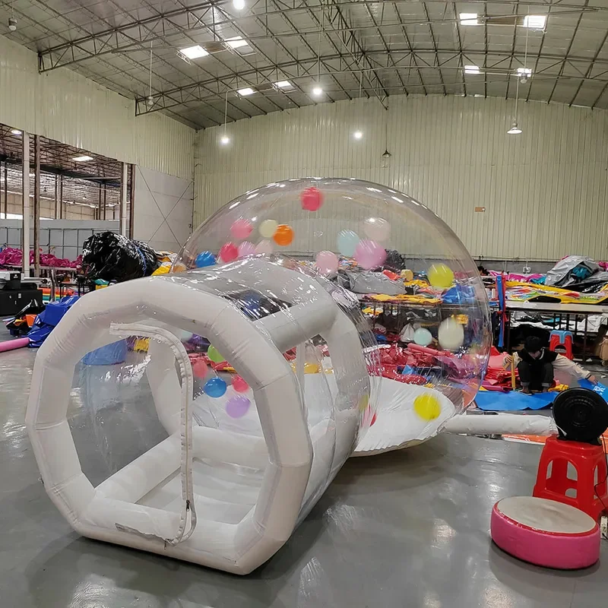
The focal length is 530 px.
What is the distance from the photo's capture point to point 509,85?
1461 cm

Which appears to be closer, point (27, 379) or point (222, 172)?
point (27, 379)

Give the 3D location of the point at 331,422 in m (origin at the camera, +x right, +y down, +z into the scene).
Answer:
(0.14, 0.60, 2.67)

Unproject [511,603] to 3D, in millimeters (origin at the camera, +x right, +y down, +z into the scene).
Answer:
(825, 1188, 2094)

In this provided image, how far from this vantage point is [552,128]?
1527 cm

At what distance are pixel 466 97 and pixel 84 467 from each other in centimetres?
1579

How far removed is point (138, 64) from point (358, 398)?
13.5 metres

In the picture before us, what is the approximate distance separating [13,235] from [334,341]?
18088 mm

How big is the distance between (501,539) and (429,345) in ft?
5.47

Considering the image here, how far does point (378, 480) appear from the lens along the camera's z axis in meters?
3.25

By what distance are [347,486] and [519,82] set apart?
1407 centimetres

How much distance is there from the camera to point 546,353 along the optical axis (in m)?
5.39

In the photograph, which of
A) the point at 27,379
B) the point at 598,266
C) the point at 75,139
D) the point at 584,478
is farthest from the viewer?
the point at 75,139

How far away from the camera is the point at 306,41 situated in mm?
12688

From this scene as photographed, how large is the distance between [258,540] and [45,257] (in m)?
13.7

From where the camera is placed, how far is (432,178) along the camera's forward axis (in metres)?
16.2

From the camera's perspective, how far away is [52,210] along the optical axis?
28.2 m

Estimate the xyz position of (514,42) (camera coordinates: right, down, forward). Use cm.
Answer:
(470, -584, 1180)

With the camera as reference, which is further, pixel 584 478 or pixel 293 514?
pixel 584 478

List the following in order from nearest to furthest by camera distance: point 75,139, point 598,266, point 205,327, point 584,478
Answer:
point 205,327
point 584,478
point 598,266
point 75,139

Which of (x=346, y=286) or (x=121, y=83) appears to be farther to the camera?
(x=121, y=83)

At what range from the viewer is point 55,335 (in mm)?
2293

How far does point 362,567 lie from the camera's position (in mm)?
2307
